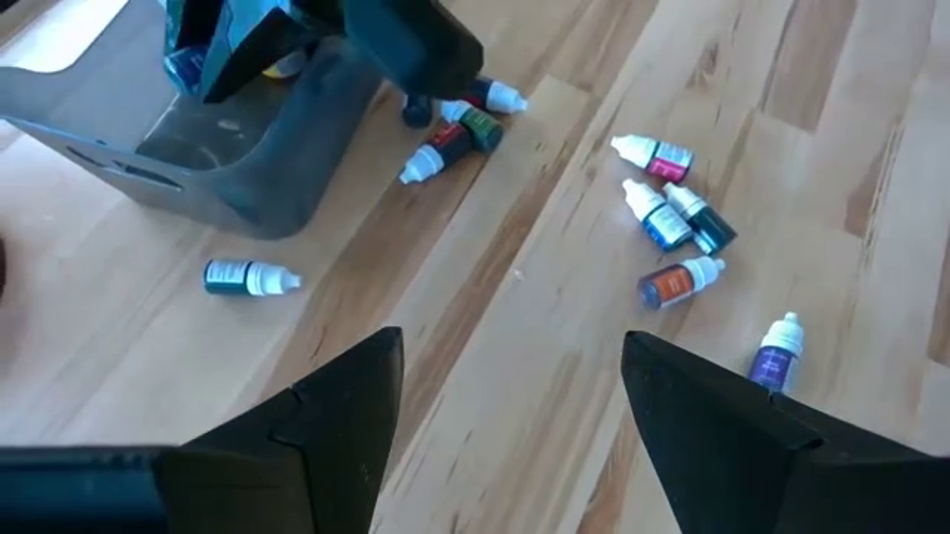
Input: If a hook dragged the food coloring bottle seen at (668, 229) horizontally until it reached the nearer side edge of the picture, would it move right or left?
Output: Right
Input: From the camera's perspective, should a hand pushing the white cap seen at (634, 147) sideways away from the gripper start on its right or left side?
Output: Left
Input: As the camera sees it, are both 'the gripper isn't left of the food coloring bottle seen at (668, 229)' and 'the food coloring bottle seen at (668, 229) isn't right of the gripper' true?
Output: No
